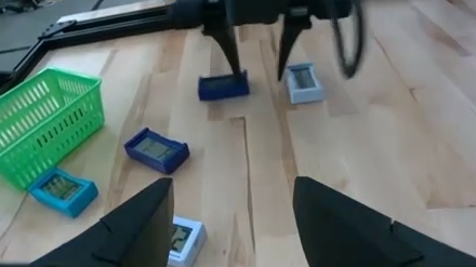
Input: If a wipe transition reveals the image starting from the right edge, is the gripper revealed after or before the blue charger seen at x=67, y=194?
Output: Before.
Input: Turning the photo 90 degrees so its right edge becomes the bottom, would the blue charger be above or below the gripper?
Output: Above.
